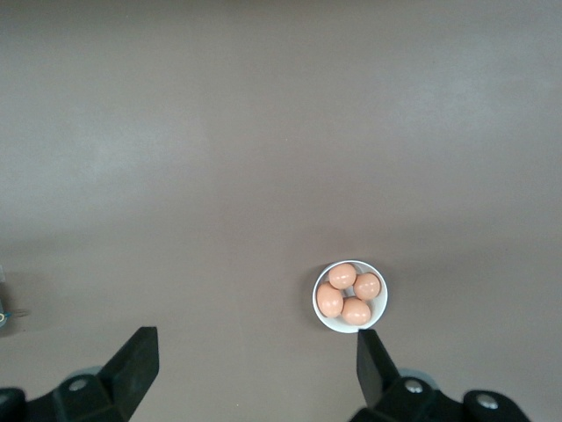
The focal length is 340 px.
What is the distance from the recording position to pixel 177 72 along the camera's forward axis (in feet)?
1.768

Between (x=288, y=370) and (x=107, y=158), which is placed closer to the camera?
(x=107, y=158)

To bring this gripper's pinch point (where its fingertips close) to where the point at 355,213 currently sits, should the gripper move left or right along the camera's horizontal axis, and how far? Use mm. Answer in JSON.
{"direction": "right", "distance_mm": 131}

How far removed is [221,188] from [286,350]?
0.987ft

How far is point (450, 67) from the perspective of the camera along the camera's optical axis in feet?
1.796

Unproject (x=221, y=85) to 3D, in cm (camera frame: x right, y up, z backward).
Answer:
(-9.8, 20.3, -54.2)

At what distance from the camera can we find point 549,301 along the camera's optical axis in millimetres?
592

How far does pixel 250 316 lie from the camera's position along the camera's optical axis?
22.95 inches

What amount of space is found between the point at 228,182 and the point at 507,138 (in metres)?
0.468

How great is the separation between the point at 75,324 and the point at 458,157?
0.709 metres

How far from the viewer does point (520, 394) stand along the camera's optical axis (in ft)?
1.991

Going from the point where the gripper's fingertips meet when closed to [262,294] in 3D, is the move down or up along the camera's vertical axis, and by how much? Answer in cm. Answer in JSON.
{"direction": "down", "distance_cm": 7.9}

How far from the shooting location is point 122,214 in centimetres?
56.0

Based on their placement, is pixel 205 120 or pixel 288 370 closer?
pixel 205 120

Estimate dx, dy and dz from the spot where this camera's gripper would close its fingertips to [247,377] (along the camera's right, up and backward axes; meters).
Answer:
(-0.052, -0.230, -0.430)

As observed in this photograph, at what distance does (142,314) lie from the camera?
578 millimetres

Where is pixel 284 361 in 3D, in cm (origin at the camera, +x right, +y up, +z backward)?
(0.2, -26.1, -59.3)

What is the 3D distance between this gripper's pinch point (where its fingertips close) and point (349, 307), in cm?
39.4

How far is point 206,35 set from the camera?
1.751 feet

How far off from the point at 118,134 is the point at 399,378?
56.1cm

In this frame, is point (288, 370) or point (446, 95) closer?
point (446, 95)

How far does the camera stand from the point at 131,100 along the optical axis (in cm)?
54.2

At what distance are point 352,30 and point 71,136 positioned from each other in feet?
1.586

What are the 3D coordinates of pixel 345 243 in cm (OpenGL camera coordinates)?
(10.5, -5.2, -57.3)

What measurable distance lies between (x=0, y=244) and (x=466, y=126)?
0.799 m
